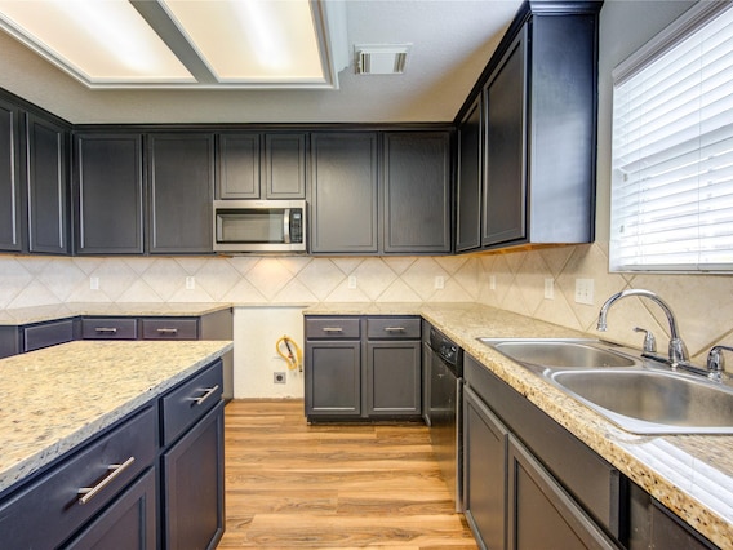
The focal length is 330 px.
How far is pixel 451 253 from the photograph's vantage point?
106 inches

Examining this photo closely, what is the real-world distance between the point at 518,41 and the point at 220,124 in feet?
7.10

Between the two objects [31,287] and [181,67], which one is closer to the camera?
[181,67]

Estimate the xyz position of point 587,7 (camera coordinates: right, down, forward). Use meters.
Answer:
(0.96, -1.16, 1.45)

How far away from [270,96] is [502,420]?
2221 mm

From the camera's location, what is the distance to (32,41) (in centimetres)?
150

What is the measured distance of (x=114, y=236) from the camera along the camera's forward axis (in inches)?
104

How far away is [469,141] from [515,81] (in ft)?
2.53

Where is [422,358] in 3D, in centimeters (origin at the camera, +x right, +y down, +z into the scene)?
(41, 61, 243)

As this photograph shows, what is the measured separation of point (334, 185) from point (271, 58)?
1.08m

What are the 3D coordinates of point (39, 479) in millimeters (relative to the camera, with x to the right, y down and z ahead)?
(-579, 362, 565)

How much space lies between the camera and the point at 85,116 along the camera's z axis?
2463mm

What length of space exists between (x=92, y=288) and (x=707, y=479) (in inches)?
151

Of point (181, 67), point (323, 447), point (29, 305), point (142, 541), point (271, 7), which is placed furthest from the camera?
point (29, 305)

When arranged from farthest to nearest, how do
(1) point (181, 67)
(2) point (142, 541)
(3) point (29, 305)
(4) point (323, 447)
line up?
(3) point (29, 305), (4) point (323, 447), (1) point (181, 67), (2) point (142, 541)

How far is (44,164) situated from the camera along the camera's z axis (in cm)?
241

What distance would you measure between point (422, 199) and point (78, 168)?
9.22ft

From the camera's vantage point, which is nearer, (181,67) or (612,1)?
(612,1)

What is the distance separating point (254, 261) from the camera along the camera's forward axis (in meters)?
2.99

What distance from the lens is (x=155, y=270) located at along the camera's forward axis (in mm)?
2941

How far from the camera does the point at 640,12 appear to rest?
126cm

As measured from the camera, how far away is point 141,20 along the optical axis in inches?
53.9
